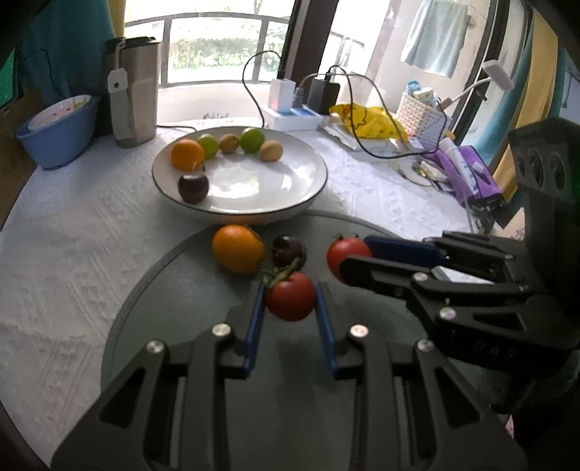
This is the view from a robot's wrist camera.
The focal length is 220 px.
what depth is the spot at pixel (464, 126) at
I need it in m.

about 0.668 m

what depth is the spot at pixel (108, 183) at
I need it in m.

about 0.189 m

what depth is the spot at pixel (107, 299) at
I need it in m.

about 0.116 m

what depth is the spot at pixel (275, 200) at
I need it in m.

about 0.210 m

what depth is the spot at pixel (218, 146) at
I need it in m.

about 0.245 m

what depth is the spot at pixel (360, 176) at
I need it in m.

about 0.286 m

